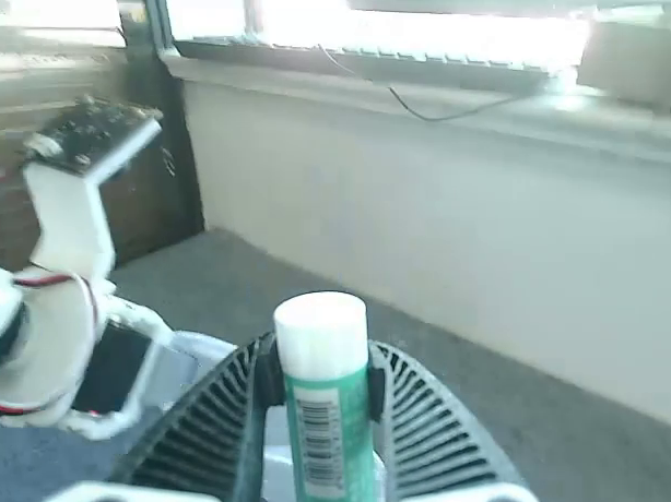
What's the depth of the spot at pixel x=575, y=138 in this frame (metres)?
0.379 m

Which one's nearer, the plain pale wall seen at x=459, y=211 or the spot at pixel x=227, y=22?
The plain pale wall seen at x=459, y=211

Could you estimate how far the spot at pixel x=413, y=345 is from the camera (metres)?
0.546 m

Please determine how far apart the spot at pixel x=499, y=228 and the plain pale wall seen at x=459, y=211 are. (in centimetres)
4.4 cm

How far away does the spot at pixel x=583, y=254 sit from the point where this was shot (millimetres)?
437 mm

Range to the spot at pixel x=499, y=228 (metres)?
0.478 m

